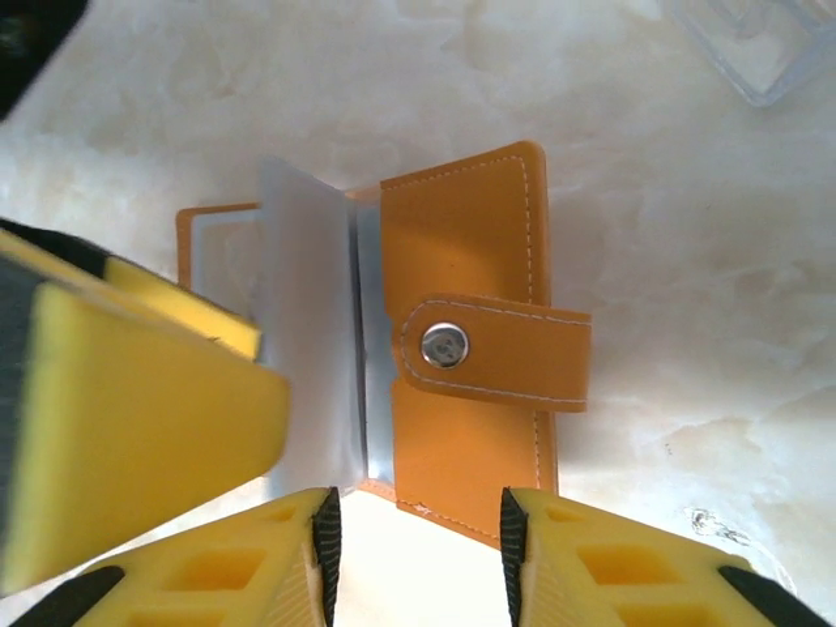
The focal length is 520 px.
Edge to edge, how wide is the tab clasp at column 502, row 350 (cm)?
about 2.2 cm

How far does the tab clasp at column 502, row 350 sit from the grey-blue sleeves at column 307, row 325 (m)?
about 0.061 m

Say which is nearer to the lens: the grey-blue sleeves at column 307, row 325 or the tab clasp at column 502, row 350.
the tab clasp

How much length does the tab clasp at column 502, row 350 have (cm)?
about 4.1 cm

